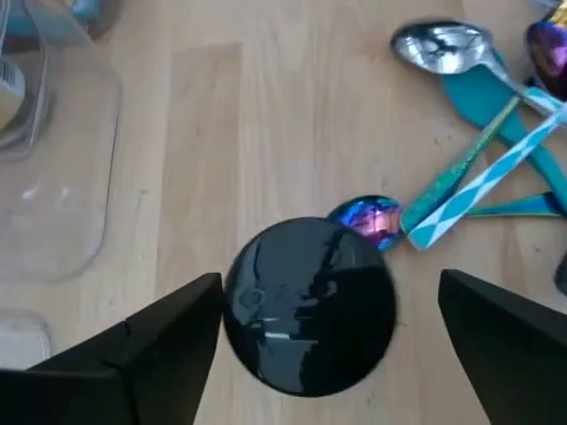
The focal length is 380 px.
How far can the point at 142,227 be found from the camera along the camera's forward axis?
0.229m

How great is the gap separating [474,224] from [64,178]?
24.8cm

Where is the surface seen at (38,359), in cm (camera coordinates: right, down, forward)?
(-14.0, 8.4, 21.8)

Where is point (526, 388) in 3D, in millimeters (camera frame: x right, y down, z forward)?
(46, 33, 70)

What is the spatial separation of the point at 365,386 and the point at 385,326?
0.346 feet

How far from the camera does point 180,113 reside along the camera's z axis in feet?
0.809

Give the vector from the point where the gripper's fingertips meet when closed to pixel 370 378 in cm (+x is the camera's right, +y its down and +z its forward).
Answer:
(3.0, 6.2, 7.7)

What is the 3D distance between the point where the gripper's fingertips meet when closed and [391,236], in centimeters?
9.5

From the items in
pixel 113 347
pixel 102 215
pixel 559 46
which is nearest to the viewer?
pixel 113 347

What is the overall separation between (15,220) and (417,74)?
266mm

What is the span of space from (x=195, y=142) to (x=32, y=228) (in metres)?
0.117

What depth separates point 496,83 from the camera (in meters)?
0.208

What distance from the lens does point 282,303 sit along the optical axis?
9.9cm

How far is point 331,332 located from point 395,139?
5.89 inches

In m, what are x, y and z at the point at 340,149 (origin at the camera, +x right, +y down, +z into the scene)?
(0.033, -0.037, 0.221)

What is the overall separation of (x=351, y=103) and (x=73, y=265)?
192mm

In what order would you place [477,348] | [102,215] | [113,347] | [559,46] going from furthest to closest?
[102,215], [559,46], [477,348], [113,347]

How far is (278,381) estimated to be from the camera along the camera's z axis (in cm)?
9.3

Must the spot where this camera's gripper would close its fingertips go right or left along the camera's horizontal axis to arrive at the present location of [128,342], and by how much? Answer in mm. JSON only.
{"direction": "left", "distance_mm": 39}

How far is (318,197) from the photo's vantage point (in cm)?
21.5

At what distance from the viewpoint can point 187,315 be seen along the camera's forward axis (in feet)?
0.264

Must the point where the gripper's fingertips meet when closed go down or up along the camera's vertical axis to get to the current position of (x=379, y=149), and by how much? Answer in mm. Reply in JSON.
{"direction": "up", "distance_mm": 56}

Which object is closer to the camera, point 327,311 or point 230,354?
point 327,311

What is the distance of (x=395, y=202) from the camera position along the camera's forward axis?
0.647ft

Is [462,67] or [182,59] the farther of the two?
[182,59]

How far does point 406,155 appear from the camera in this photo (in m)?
0.213

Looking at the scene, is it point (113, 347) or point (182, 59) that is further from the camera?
point (182, 59)
